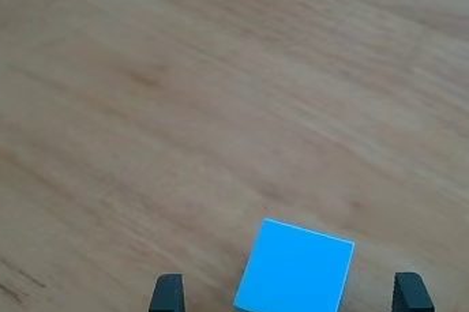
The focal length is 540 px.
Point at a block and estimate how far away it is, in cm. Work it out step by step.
Pixel: (293, 281)
Endpoints: (245, 267), (339, 298)
Size in the image = √((339 - 245)² + (298 - 267)²) = 99 px
Actual size ≈ 3.0 cm
Depth = focal length × actual size / size in the image = 540 × 3.0 / 99 = 16.4 cm
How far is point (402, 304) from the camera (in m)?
0.164
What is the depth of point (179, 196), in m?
0.212
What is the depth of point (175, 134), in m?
0.227
